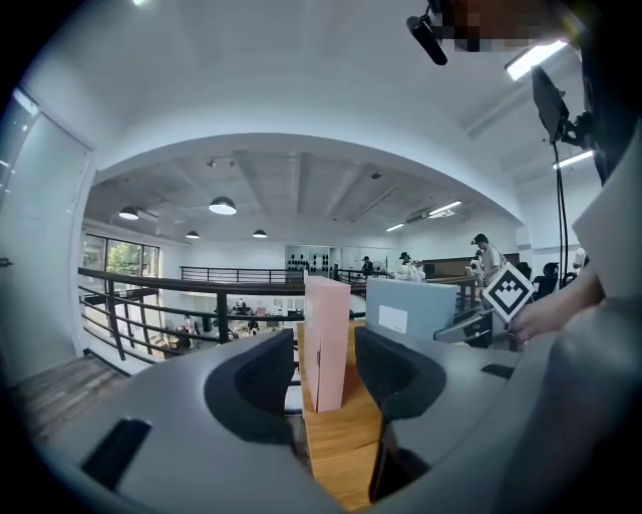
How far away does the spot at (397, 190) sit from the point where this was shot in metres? 4.14
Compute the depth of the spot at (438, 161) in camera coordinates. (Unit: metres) 1.29
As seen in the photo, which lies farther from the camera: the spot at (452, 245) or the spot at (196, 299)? spot at (196, 299)
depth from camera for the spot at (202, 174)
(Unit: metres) 3.03
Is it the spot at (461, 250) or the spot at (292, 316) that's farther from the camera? spot at (461, 250)
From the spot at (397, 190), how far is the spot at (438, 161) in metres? 3.15
